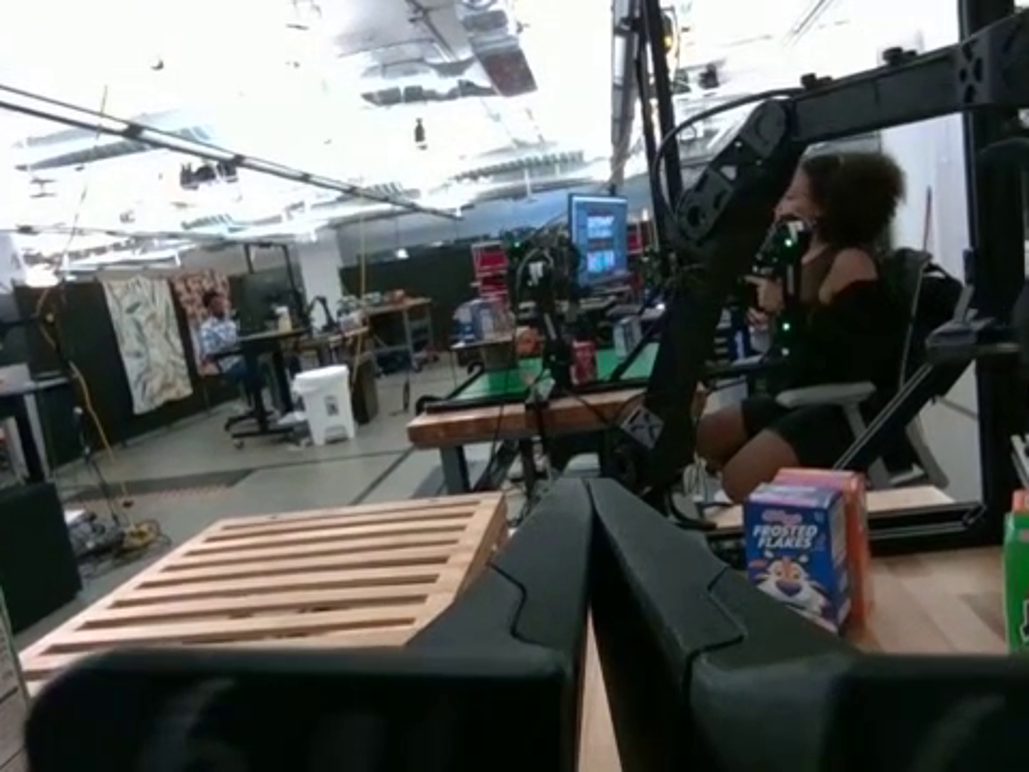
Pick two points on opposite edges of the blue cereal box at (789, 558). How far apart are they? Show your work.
Actual span ≈ 8.1 cm
Endpoints: (746, 561), (845, 555)
Apparent span = sqrt((845 - 746)^2 + (561 - 555)^2) = 99 px
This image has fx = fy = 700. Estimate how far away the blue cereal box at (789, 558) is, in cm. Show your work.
Depth = focal length * actual span / apparent span = 700 * 8.1 / 99 = 57.3 cm
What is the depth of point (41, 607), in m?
3.21
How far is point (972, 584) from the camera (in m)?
0.63
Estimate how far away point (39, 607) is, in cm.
319.8
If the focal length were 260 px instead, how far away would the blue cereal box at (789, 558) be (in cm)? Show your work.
Depth = focal length * actual span / apparent span = 260 * 8.1 / 99 = 21.3 cm
